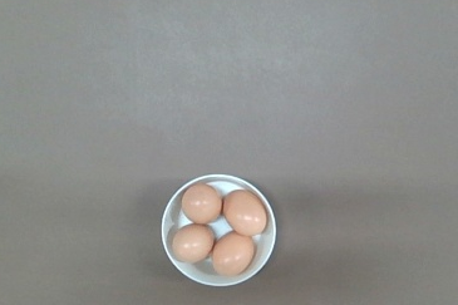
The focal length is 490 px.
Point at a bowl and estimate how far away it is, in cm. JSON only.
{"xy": [202, 272], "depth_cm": 52.2}
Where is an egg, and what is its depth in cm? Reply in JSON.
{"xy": [244, 210], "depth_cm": 50.3}
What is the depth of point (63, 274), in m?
0.562
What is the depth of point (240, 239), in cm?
51.1
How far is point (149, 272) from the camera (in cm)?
56.1
